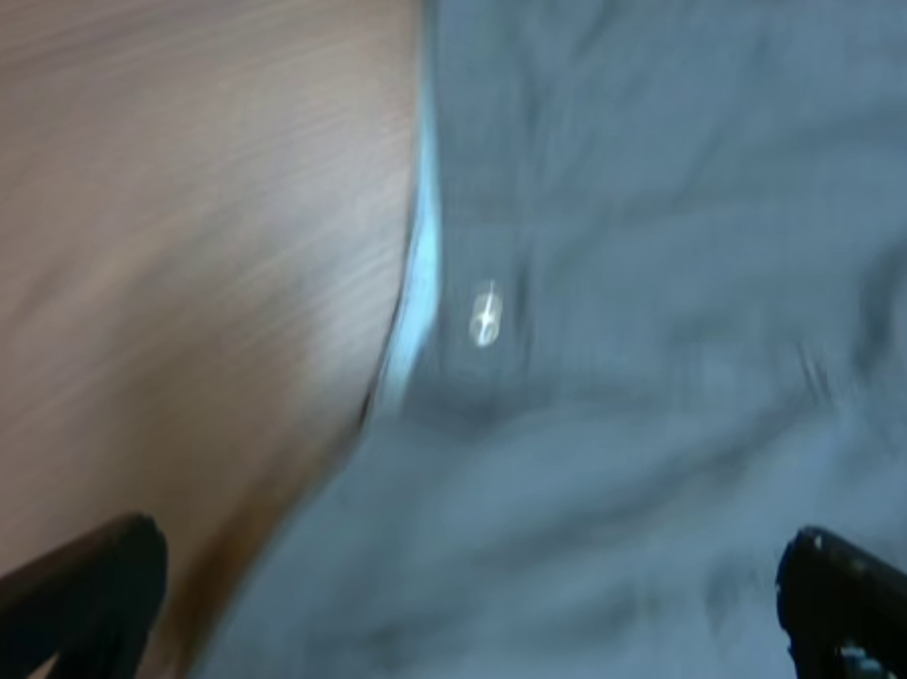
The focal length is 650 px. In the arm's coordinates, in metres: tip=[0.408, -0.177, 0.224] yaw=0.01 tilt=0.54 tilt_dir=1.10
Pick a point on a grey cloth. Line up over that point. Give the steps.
Grey cloth: pixel (779, 151)
Where the gripper would land: (347, 395)
Offset right in the picture ≈ 0.247 m
Offset up in the picture ≈ 0.140 m
Picture right, in the arm's axes = (cos(yaw), sin(yaw)) = (cos(0.01), sin(0.01)) = (1.000, 0.010)
Picture up, in the arm's axes = (-sin(yaw), cos(yaw)) = (-0.010, 1.000)
Move = offset right × picture right + offset up × picture up = 0.247 × (1.000, 0.010) + 0.140 × (-0.010, 1.000) = (0.246, 0.142) m
Target = tip + move = (0.408, -0.177) + (0.246, 0.142) = (0.654, -0.035) m
Length of the move = √(0.246² + 0.142²) = 0.284 m
Lined up before the move (within 0.02 m)? 0.284 ≥ 0.02, so no
